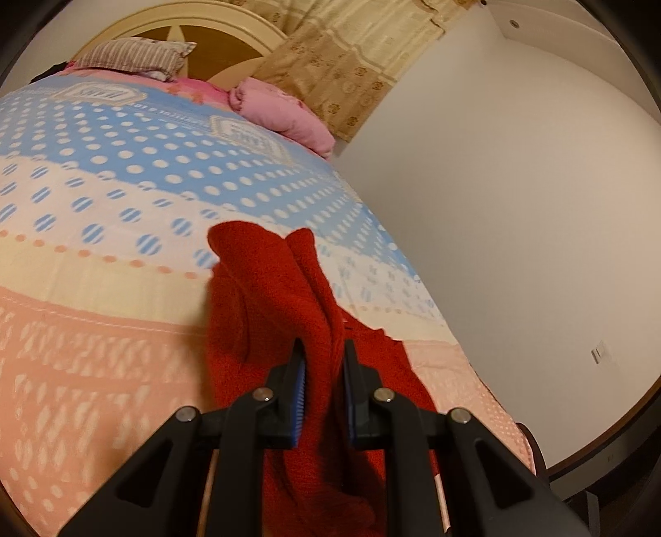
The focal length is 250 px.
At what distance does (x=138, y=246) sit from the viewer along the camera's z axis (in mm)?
231

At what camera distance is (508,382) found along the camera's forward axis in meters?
1.018

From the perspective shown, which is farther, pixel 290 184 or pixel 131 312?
pixel 290 184

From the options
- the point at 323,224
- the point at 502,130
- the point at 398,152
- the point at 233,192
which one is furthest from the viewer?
the point at 398,152

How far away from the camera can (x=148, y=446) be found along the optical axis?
0.046 metres

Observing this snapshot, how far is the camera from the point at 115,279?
191mm

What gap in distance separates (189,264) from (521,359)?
145.2 centimetres

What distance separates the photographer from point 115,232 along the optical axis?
218 mm

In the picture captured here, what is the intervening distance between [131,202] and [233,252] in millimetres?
263

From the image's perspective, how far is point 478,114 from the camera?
1.109 m

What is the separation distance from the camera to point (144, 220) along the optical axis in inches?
10.13

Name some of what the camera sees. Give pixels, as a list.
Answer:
- patterned bedspread [103, 289]
- red knit garment [264, 313]

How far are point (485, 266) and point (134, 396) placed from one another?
1.470 metres

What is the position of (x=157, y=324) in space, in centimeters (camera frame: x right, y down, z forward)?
(-15.7, 3.9, 20.0)

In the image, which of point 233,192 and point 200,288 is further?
point 233,192

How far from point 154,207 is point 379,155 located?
5.863ft

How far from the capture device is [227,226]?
142mm

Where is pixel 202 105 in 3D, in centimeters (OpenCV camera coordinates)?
(-46.8, -68.1, 71.8)
